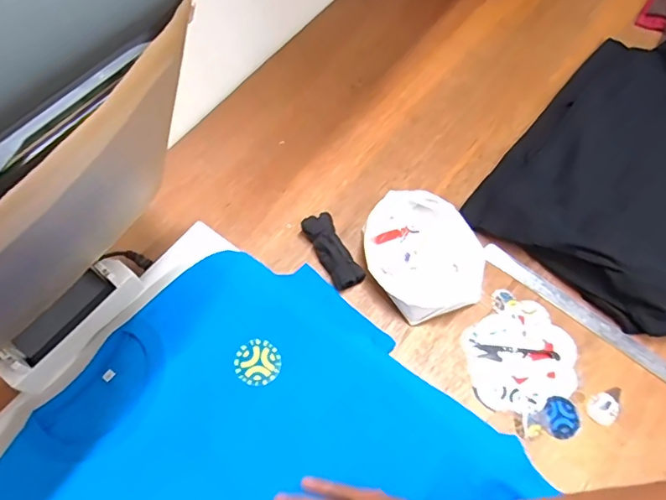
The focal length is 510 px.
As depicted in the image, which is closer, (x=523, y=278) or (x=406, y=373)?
(x=406, y=373)

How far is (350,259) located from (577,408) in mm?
378

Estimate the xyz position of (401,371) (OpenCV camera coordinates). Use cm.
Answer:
(8.7, 15.4, 64.7)

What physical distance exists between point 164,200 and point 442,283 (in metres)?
0.464

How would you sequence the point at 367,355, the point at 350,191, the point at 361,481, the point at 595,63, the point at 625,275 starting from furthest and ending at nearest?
the point at 595,63
the point at 350,191
the point at 625,275
the point at 367,355
the point at 361,481

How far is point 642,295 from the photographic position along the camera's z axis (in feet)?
2.354

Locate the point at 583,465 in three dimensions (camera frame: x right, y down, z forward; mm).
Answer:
(319, 274, 649)

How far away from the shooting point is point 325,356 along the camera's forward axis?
636 mm

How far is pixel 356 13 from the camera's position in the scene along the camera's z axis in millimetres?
1020

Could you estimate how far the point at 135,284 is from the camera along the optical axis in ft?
2.175

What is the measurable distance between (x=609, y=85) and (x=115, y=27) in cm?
94.8

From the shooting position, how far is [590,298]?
29.72 inches

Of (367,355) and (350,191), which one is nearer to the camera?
(367,355)

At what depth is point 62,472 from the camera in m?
0.560

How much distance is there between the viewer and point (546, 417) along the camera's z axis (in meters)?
0.692

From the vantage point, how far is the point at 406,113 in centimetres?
91.4

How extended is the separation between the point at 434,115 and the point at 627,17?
19.55 inches

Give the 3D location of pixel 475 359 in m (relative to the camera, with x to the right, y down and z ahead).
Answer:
(0.201, 0.155, 0.722)

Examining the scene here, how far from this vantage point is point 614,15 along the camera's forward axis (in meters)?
1.028

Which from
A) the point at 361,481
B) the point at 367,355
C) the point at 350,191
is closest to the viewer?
the point at 361,481

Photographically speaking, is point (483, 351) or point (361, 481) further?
point (483, 351)

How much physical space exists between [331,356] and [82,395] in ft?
0.971

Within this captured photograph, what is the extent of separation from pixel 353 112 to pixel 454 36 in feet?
0.869
